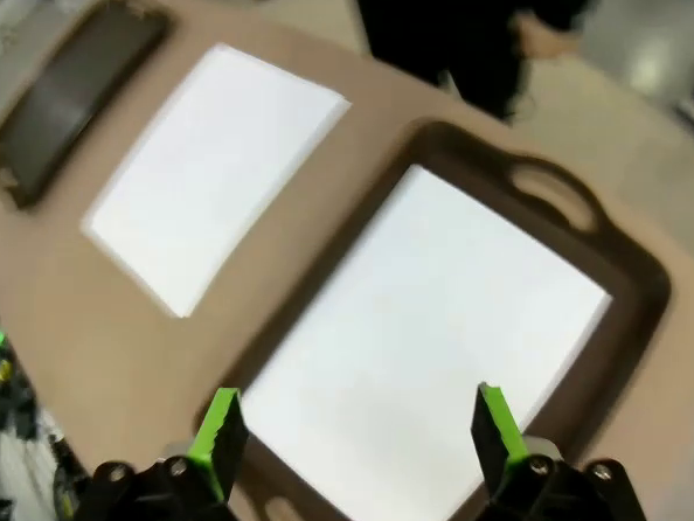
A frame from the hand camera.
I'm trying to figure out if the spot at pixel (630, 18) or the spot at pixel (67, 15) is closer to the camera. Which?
The spot at pixel (630, 18) is closer.
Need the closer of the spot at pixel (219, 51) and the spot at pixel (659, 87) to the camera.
The spot at pixel (219, 51), I think.
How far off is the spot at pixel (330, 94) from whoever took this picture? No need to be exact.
Close to 45 cm.
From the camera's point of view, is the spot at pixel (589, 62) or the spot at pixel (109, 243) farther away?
That's the spot at pixel (589, 62).
